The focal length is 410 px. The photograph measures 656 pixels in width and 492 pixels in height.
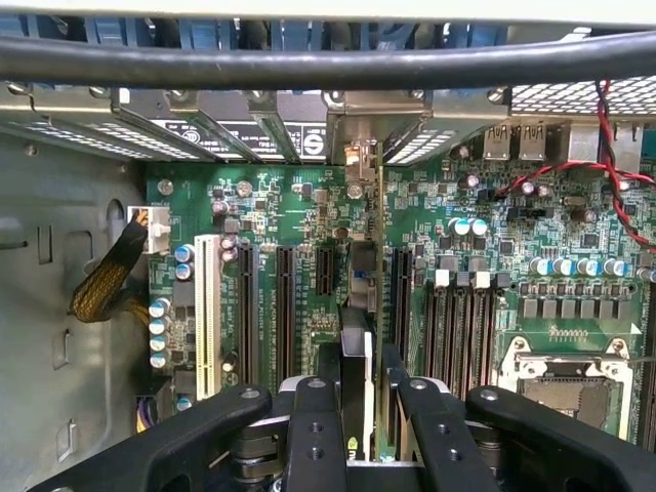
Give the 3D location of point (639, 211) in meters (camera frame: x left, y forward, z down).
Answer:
(-0.169, 0.216, -0.021)

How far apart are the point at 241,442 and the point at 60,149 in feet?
0.439

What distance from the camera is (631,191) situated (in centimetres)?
21.5

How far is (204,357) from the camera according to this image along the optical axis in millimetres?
209

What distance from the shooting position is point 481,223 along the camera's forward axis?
21.0cm

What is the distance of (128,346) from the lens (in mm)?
212

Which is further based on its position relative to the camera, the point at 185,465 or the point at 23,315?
the point at 23,315

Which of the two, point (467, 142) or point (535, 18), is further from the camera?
point (467, 142)

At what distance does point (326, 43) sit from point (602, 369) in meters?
0.228

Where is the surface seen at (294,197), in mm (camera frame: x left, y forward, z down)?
(17, 215, -28)

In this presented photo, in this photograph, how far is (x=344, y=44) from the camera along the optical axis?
0.313ft

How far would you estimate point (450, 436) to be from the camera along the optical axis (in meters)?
0.082

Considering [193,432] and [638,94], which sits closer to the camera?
[193,432]

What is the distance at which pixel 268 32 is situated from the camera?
0.293ft

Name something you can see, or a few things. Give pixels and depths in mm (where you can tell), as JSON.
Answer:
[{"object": "gpu", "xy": [356, 338], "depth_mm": 138}, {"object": "silver bracket openings", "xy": [360, 138], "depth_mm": 133}, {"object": "braided cable", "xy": [103, 287]}, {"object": "processor socket", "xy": [559, 369], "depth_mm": 222}]

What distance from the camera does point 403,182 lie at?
0.215 m

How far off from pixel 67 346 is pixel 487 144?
0.209 metres

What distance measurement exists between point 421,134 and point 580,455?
0.091 metres
